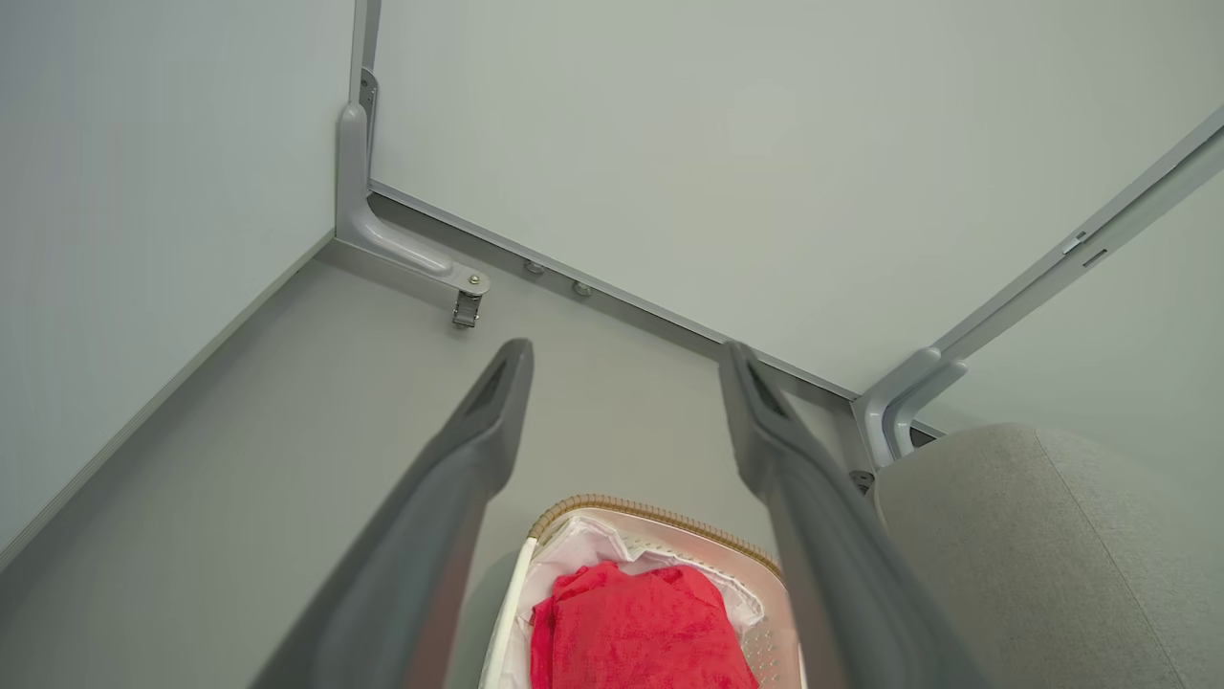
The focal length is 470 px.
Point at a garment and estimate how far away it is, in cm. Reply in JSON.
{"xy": [635, 633], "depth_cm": 38.3}
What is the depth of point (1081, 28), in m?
0.476
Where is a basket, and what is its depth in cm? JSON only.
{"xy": [652, 527], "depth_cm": 46.1}
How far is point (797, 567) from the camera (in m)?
0.070
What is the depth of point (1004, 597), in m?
0.462
